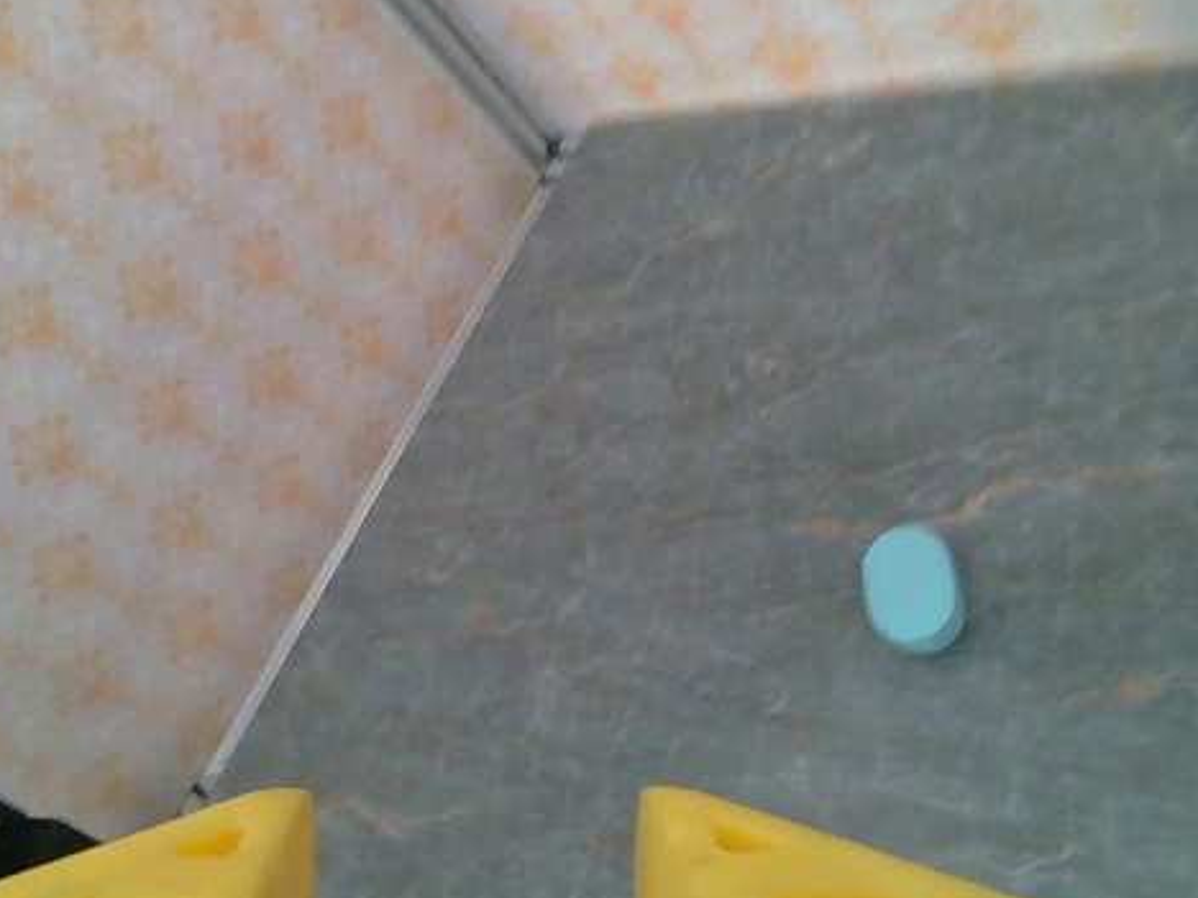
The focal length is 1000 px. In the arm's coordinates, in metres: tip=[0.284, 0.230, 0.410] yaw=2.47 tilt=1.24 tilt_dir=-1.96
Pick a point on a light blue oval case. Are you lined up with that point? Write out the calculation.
Light blue oval case: pixel (910, 569)
Spot straight below the gripper: below the picture
Offset right in the picture ≈ -0.029 m
Offset up in the picture ≈ 0.230 m
Picture right, in the arm's axes = (cos(yaw), sin(yaw)) = (cos(2.47), sin(2.47)) = (-0.783, 0.622)
Picture up, in the arm's axes = (-sin(yaw), cos(yaw)) = (-0.622, -0.783)
Move = offset right · picture right + offset up · picture up = -0.029 · (-0.783, 0.622) + 0.230 · (-0.622, -0.783) = (-0.120, -0.198) m
New position = tip + move = (0.284, 0.230) + (-0.120, -0.198) = (0.164, 0.032) m
Distance to move = √((-0.120)² + (-0.198)²) = 0.232 m
Lined up (within 0.02 m)? 0.232 ≥ 0.02, so no
